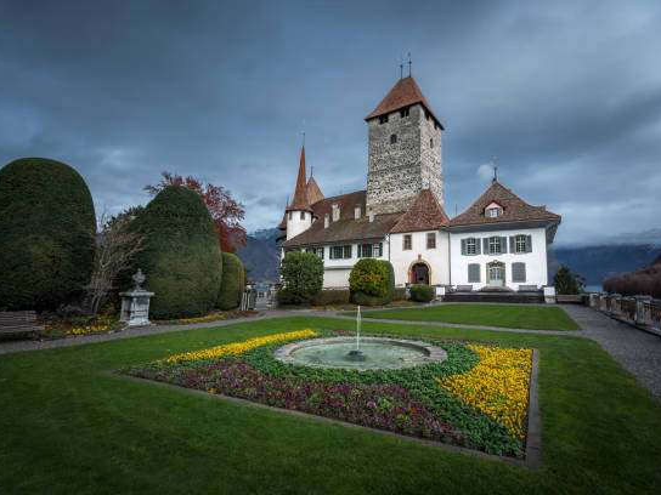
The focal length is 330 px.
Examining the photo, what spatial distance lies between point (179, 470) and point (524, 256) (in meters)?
28.8

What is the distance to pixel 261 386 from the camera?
5.09 meters

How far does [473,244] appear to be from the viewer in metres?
28.2

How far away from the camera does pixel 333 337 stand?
30.7 feet

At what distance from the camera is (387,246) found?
107ft

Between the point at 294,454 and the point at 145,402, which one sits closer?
the point at 294,454

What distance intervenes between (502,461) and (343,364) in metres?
3.83

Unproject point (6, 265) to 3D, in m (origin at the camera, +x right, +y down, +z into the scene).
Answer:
(-10.19, 0.56, 10.28)

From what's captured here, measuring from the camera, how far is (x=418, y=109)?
36457 millimetres

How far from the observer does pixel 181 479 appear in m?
2.73

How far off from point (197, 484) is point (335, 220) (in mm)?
37261

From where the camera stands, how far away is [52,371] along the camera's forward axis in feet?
19.8

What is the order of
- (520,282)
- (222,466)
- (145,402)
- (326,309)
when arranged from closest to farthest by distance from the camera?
1. (222,466)
2. (145,402)
3. (326,309)
4. (520,282)

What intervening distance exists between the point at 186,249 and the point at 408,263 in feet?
71.0

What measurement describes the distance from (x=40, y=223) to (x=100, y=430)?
35.4 ft

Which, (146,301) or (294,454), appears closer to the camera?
(294,454)

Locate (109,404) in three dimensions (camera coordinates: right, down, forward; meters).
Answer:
(-2.96, 2.12, 4.40)

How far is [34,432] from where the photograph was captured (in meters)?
3.60

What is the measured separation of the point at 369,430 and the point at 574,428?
2.32 m

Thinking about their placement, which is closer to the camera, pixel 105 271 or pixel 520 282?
pixel 105 271

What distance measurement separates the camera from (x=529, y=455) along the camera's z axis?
3.16m

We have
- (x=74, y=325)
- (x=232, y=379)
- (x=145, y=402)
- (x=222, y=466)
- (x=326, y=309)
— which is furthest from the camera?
(x=326, y=309)

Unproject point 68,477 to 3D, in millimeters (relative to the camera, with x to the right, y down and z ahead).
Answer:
(-2207, 1943, 2759)
